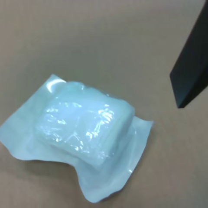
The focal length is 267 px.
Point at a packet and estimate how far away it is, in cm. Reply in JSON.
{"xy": [82, 134], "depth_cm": 15.2}
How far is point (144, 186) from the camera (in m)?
0.167
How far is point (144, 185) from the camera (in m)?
0.168
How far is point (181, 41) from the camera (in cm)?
23.2
